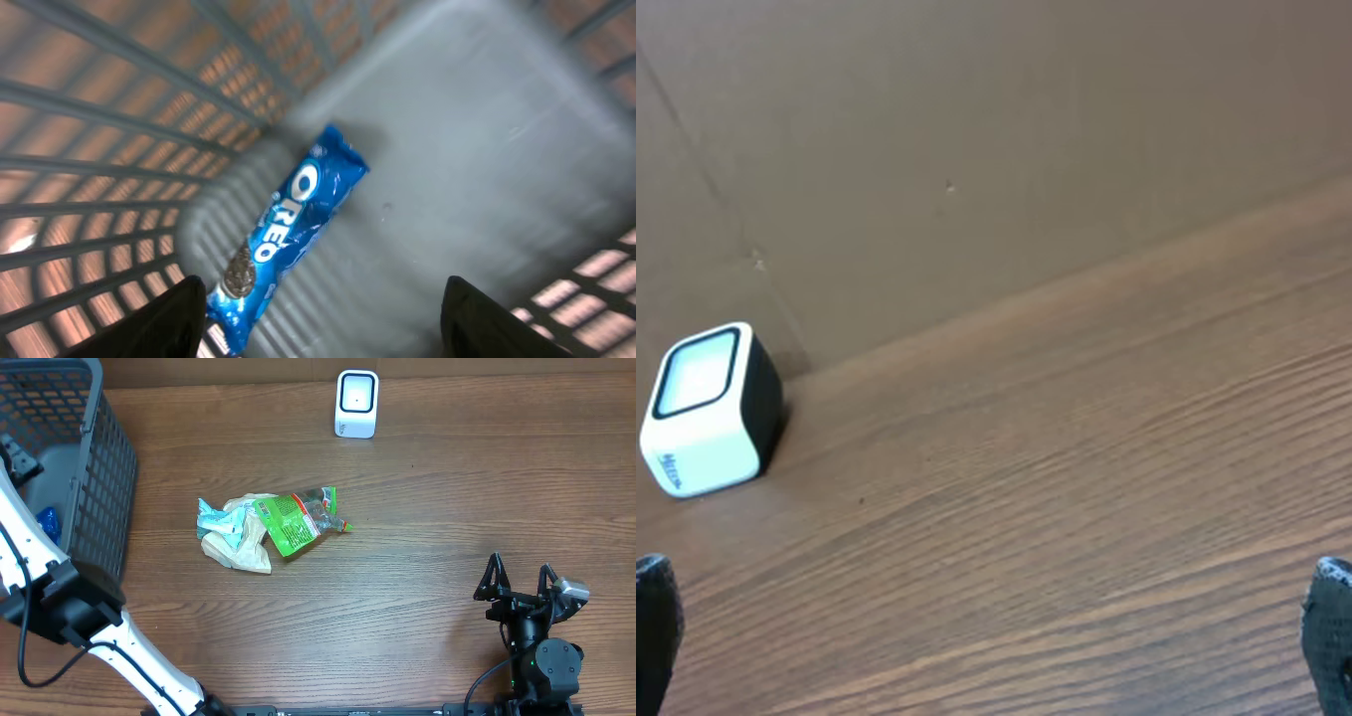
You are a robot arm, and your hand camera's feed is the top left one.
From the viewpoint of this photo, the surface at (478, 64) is 25.8 centimetres away.
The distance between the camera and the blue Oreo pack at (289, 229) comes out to 25.4 centimetres.
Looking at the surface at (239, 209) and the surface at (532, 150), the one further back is the surface at (239, 209).
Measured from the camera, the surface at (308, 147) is 28.8 centimetres away.
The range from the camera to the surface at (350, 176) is 24.7 centimetres.
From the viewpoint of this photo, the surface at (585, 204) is 24.2 centimetres away.
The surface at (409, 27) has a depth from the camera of 26.2 centimetres.
